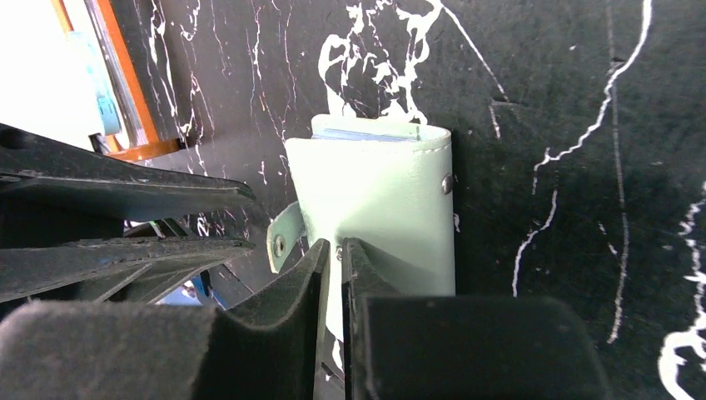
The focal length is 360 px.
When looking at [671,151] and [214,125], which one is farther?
[214,125]

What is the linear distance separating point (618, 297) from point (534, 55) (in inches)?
2.74

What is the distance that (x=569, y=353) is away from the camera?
0.03m

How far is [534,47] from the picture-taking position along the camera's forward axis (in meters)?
0.09

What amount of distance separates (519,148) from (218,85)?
0.19 metres

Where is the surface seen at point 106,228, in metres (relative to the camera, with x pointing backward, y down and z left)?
(-0.167, 0.012, 0.115)

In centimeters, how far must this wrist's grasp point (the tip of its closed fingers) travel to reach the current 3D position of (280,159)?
7.6

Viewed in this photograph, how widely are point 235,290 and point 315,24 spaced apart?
0.28 meters

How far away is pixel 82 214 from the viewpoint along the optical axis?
6.10 inches

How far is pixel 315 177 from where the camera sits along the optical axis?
0.482 feet

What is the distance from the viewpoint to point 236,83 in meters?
0.21

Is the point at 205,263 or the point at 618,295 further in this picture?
the point at 205,263

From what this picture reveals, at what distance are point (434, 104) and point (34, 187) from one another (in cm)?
14.1

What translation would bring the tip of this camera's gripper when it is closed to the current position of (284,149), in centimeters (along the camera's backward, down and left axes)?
(-4.7, -4.7, 3.0)

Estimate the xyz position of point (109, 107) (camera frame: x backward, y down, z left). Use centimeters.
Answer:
(-35.0, -9.4, 23.9)

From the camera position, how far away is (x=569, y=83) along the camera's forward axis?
90 millimetres

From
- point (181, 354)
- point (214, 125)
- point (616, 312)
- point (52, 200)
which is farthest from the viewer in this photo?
point (214, 125)

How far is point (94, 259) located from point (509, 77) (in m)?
0.14

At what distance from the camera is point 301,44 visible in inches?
6.15

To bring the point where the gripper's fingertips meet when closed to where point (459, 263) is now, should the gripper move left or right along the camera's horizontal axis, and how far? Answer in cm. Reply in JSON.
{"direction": "right", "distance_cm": 4.8}

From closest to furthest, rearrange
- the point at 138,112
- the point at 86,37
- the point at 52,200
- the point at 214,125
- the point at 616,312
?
the point at 616,312, the point at 52,200, the point at 214,125, the point at 138,112, the point at 86,37

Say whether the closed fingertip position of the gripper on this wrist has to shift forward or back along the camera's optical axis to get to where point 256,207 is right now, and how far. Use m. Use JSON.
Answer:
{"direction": "forward", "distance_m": 0.099}

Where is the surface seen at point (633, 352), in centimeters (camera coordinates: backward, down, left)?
(-10.1, 4.2, -7.9)

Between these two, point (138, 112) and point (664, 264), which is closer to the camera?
point (664, 264)

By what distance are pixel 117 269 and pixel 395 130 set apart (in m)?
0.12

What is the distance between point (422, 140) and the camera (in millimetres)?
126

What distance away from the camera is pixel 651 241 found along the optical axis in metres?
0.09
